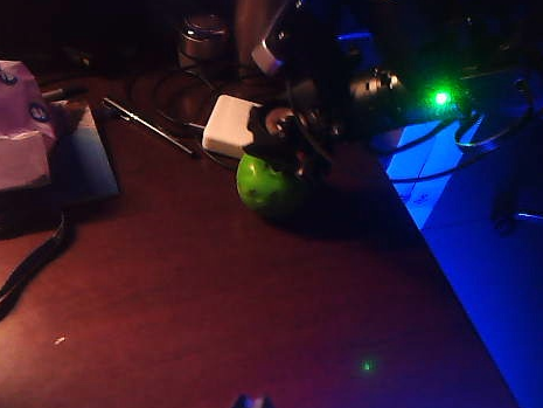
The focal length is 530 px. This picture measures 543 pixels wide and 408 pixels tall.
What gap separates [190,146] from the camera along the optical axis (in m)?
0.639

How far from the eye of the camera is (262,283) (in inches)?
20.81

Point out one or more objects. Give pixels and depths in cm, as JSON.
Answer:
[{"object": "shiny green apple", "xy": [267, 188], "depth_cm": 53.3}]

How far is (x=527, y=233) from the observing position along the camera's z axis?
1.627m

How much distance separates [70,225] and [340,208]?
286 millimetres

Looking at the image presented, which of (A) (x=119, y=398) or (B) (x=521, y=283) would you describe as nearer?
(A) (x=119, y=398)

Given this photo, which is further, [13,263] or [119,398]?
[13,263]

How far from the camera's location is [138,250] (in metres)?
0.536

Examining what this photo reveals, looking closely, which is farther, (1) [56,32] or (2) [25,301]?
(1) [56,32]

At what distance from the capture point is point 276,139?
0.473 m

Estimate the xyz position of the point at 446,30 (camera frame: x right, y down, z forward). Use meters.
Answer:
(0.124, -0.122, 0.366)

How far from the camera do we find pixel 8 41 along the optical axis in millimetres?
694

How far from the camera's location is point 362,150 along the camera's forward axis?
2.211ft

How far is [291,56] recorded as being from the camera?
429mm

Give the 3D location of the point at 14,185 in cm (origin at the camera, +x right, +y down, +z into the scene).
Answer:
(-24.6, -1.8, 52.8)

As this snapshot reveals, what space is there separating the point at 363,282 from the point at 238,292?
0.129 m

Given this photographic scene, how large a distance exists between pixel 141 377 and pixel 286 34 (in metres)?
0.306

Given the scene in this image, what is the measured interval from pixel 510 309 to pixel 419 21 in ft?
4.201
